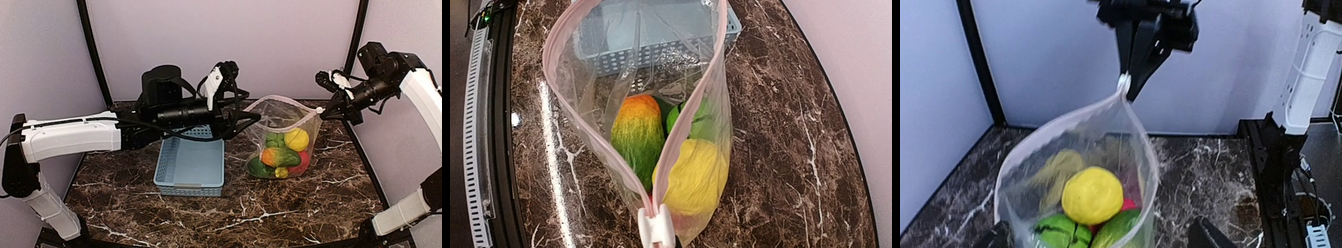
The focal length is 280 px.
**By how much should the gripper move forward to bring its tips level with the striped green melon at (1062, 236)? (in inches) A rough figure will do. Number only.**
5

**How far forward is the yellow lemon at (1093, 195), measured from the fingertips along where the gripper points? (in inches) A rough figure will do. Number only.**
6

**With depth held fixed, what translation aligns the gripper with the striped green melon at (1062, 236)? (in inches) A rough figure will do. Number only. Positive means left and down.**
(2, 7)

